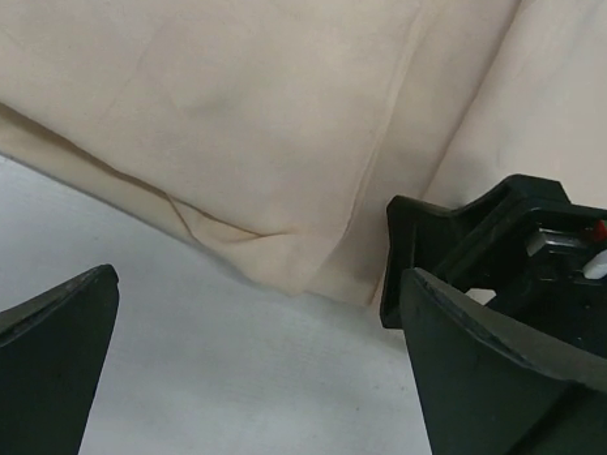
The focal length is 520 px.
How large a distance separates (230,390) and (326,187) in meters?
0.13

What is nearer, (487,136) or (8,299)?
(8,299)

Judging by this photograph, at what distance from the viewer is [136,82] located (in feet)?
0.82

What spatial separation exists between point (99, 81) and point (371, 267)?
199 millimetres

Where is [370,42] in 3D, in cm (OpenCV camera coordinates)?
(4.1, -11.6, 32.0)

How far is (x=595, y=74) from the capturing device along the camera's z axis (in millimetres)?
401

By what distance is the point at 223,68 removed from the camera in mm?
273

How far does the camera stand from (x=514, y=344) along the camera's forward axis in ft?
0.30

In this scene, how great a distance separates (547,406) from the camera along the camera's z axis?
0.235ft

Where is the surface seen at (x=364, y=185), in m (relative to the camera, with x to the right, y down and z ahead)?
(0.039, -0.027, 0.330)

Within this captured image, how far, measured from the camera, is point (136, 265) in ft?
0.86

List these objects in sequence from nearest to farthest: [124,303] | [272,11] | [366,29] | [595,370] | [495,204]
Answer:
[595,370] → [495,204] → [124,303] → [272,11] → [366,29]

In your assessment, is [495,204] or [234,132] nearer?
[495,204]

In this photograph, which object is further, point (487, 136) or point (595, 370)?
point (487, 136)

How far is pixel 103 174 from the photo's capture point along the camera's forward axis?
0.25 metres

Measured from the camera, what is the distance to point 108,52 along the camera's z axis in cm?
24.1

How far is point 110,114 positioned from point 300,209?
0.12 m

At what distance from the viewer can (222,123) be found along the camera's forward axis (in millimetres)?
276

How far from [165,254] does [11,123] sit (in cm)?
9.7

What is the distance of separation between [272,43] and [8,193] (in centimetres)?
15.8

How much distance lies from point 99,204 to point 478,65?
0.27m

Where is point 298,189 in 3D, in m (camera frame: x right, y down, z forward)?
(-0.003, -0.023, 0.306)

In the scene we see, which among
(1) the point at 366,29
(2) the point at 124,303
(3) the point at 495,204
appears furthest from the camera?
(1) the point at 366,29
